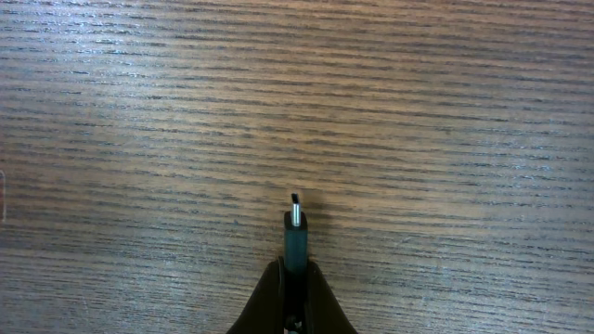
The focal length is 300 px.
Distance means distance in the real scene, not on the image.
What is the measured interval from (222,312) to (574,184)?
11.6cm

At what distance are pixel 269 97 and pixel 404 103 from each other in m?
0.038

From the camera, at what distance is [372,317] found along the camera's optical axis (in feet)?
0.326

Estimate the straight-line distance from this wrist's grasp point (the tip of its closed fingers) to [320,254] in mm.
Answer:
11

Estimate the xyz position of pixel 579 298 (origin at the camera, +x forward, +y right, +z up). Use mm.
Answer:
(95, 91, -42)

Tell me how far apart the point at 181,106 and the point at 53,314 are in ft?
0.286

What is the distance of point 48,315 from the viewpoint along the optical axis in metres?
0.104

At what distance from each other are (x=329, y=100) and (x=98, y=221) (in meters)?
0.082

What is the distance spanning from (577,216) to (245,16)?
0.372 feet

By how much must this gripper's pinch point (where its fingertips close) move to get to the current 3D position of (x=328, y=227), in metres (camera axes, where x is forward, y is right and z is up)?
(-0.002, 0.011, 0.016)

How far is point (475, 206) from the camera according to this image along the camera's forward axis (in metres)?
0.090

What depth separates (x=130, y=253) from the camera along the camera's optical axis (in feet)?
0.319

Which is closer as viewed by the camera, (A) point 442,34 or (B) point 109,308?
(A) point 442,34

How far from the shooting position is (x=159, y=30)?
8.3cm

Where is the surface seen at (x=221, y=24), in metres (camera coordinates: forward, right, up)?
(0.082, -0.020, 0.039)

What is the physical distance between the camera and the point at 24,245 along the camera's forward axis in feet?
0.322

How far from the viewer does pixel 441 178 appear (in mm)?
89

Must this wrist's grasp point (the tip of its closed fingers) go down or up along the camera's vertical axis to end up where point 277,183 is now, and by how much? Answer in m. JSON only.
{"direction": "up", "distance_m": 0.030}

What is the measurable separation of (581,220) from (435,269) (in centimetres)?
4.5

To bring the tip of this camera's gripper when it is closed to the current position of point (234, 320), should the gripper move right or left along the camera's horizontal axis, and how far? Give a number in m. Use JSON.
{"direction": "left", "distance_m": 0.020}

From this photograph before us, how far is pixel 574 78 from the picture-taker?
81 mm

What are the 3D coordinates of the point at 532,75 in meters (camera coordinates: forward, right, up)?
(0.082, 0.065, 0.025)

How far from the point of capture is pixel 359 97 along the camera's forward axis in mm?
85
